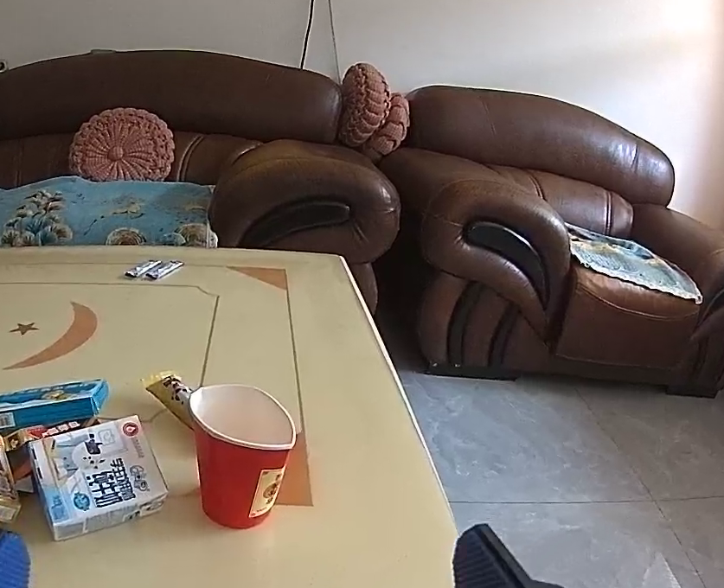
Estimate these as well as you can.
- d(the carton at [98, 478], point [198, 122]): 1.72 m.
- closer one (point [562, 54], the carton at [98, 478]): The carton at [98, 478].
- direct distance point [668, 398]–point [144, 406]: 1.93 m.
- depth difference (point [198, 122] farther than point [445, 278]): 0.30 m.
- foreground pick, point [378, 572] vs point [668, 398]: Point [378, 572].
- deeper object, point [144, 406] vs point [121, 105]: Point [121, 105].
